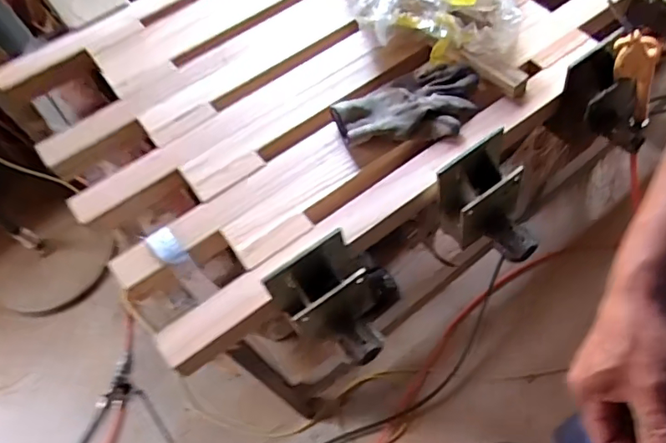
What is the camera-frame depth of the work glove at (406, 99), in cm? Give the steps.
Edges: (333, 117), (479, 80)
Actual span across the view ≈ 20.8 cm
Span in pixels = √((479 − 333)² + (117 − 80)²) = 151 px
Focal length ≈ 530 px
Distance = focal length × actual span ÷ span in pixels = 530 × 20.8 ÷ 151 = 73.0 cm
